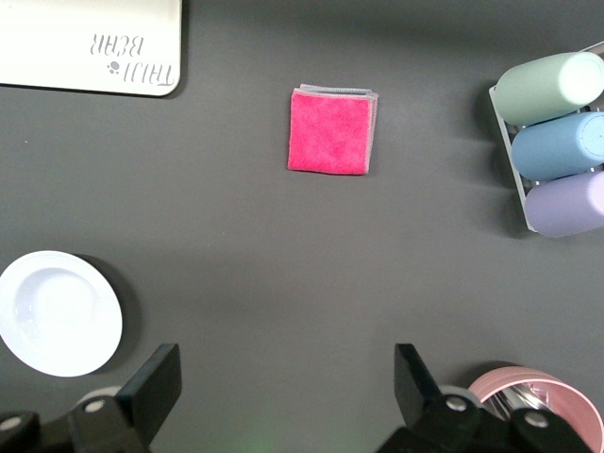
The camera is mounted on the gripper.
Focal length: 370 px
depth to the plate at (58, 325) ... 24.7 in
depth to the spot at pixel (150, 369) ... 5.1 in
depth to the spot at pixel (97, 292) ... 23.3 in
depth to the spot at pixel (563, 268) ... 21.9 in
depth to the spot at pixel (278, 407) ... 24.7 in
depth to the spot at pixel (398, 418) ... 24.2 in
